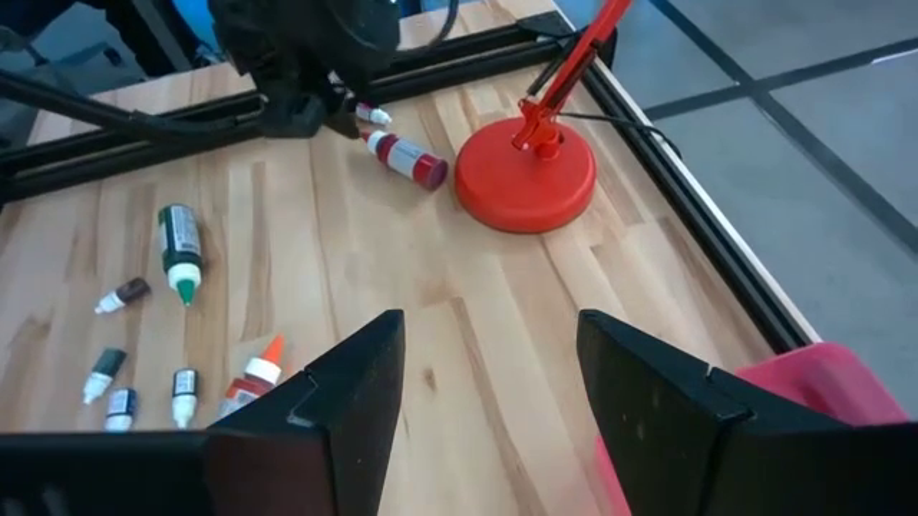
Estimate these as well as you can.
| viewer distance to the orange bottle located at column 256, row 381 | 14.8 in |
| the orange bottle located at column 256, row 381 lateral side | Left |
| the orange bottle located at column 256, row 381 up/down offset (gripper frame) | 6.8 in down |
